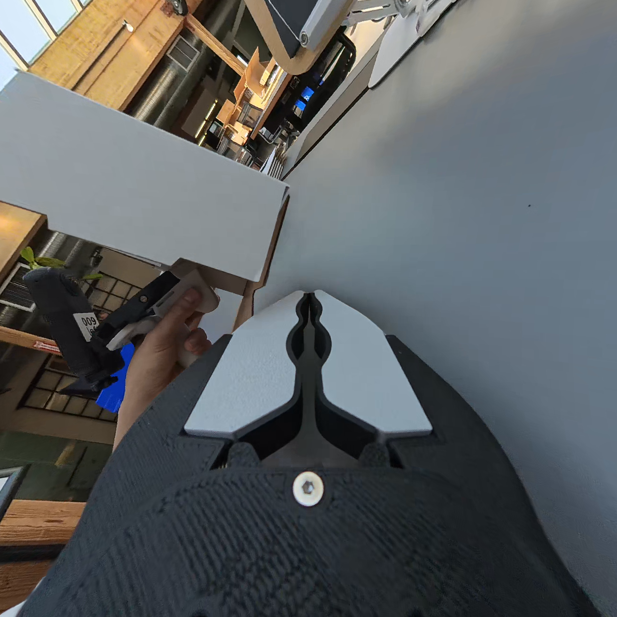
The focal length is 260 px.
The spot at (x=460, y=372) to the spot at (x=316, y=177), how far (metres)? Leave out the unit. 0.38
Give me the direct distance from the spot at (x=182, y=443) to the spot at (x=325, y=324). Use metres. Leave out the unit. 0.06
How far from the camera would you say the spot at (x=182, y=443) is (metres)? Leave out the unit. 0.06
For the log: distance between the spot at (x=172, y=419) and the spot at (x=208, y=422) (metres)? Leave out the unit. 0.01
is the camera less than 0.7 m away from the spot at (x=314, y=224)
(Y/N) Y
